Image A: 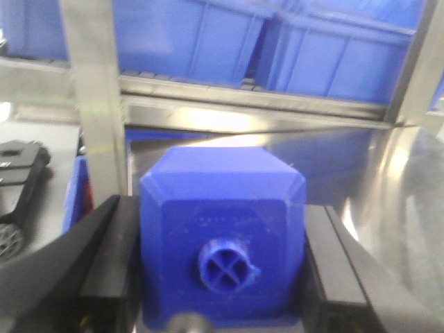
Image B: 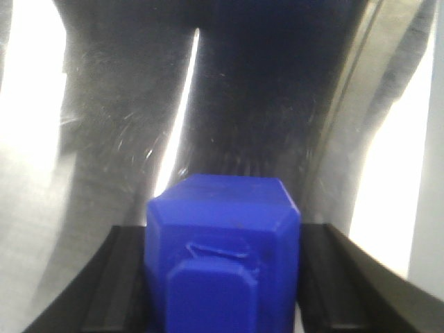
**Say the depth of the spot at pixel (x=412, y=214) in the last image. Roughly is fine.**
10 inches.

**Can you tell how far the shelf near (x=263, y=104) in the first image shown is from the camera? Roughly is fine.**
26 inches.

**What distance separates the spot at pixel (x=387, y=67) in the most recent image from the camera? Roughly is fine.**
13 inches.

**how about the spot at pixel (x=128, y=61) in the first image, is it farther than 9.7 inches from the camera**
Yes.

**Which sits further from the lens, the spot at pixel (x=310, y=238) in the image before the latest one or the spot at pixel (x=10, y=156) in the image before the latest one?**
The spot at pixel (x=10, y=156) in the image before the latest one.

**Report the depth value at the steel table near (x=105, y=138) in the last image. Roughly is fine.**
12 inches.

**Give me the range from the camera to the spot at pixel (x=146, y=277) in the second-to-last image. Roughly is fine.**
3 inches.

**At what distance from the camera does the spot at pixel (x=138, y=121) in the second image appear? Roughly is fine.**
12 inches.

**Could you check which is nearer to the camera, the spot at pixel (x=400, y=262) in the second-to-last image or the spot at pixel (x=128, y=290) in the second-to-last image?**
The spot at pixel (x=128, y=290) in the second-to-last image.

